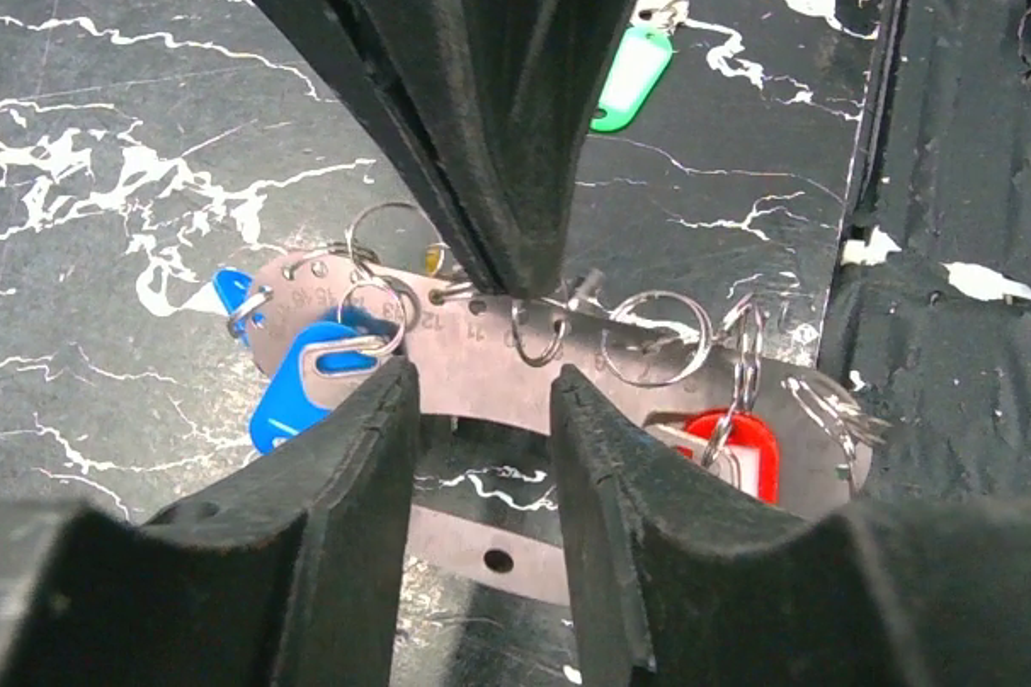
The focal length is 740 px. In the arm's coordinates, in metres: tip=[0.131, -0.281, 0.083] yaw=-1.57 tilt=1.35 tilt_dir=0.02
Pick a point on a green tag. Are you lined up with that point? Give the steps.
Green tag: at (643, 53)
Spot straight below the gripper: (491, 410)
Offset right in the picture ≈ 0.053 m
Offset up in the picture ≈ 0.145 m
Picture right, in the arm's axes = (cos(yaw), sin(yaw)) = (cos(-1.57), sin(-1.57)) = (0.001, -1.000)
Picture up, in the arm's axes = (-sin(yaw), cos(yaw)) = (1.000, 0.001)
Move = offset right × picture right + offset up × picture up = 0.053 × (0.001, -1.000) + 0.145 × (1.000, 0.001) = (0.145, -0.053) m
Goal = tip + move = (0.131, -0.281) + (0.145, -0.053) = (0.276, -0.334) m
Distance to move = √(0.145² + (-0.053)²) = 0.154 m
Lined up (within 0.02 m)? 0.154 ≥ 0.02, so no
